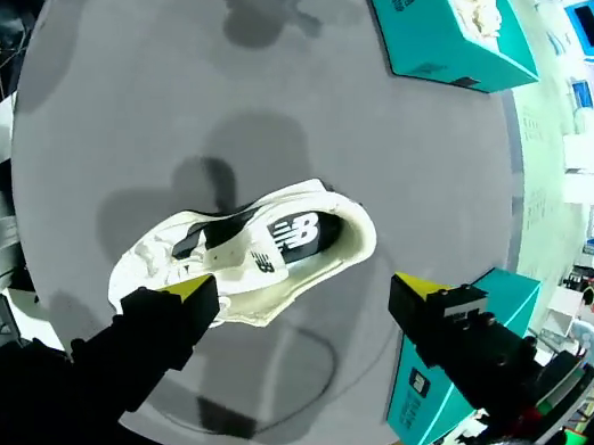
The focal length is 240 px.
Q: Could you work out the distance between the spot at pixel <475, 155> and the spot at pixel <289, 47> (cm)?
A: 38 cm
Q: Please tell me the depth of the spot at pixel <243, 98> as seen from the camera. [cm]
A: 24 cm
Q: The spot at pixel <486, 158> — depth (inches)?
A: 14 in
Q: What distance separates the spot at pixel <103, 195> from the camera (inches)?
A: 9 in
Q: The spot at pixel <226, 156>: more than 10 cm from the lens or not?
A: Yes
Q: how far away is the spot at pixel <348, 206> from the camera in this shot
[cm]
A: 20 cm
